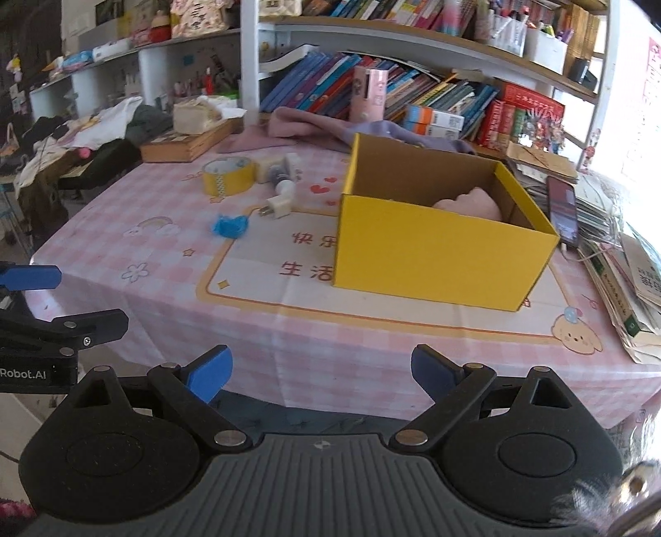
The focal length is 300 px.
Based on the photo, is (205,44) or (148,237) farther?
(205,44)

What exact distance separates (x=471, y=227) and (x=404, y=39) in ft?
2.254

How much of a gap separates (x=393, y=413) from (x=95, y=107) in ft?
4.789

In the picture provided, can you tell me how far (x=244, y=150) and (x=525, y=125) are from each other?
72.7 centimetres

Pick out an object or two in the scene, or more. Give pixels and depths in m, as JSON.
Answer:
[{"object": "white plug", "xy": [278, 207], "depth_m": 0.438}, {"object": "yellow tape roll", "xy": [228, 176], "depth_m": 0.475}, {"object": "yellow cardboard box", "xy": [430, 256], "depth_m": 0.298}, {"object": "phone", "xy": [562, 211], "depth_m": 0.461}, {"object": "small bottle", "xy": [281, 176], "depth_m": 0.488}, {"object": "pink plush", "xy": [471, 205], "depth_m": 0.384}]

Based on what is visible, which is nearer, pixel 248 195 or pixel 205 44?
pixel 248 195

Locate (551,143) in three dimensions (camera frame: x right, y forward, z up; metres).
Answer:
(0.641, 0.616, 0.362)

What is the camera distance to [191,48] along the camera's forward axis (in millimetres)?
843

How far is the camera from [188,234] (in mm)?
415

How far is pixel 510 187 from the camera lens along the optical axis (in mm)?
367

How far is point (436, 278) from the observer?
1.035 feet

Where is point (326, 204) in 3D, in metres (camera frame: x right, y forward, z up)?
(0.012, 0.488, 0.113)

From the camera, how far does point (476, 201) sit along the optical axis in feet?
1.260

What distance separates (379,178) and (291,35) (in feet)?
2.378

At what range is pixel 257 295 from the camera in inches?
13.16

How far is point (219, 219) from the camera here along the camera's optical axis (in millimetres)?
402

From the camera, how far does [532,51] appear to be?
45.5 centimetres

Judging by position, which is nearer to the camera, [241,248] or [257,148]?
[241,248]
